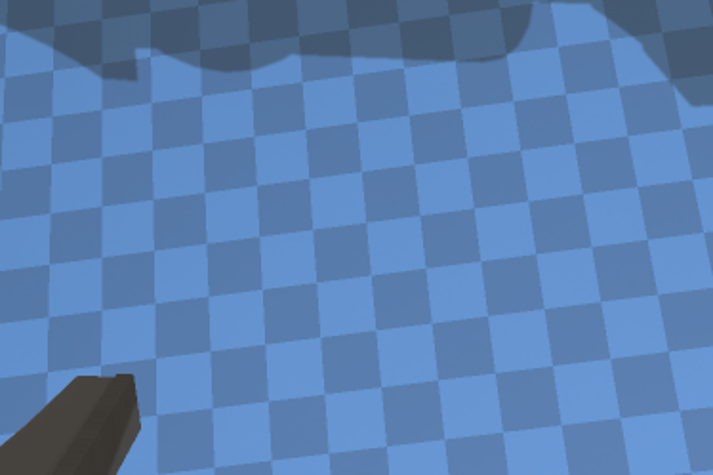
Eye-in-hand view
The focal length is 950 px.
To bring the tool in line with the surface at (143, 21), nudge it left.
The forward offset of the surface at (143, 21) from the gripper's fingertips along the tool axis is 9.8 cm.
